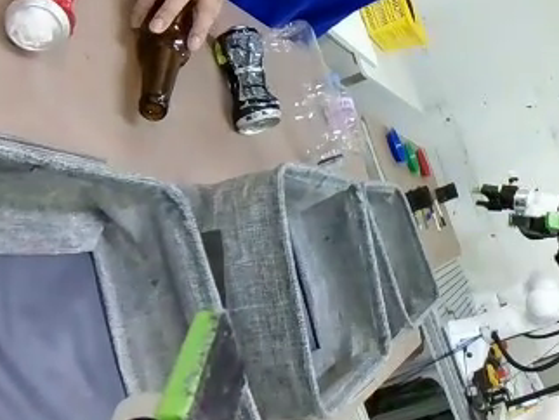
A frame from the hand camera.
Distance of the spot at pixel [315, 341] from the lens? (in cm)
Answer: Roughly 73.8 centimeters.
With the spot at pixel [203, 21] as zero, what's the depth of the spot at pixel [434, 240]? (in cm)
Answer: Roughly 193.3 centimeters.
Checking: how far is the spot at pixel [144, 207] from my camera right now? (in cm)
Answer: Roughly 44.6 centimeters.
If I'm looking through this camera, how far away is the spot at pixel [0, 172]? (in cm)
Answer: Roughly 31.9 centimeters.
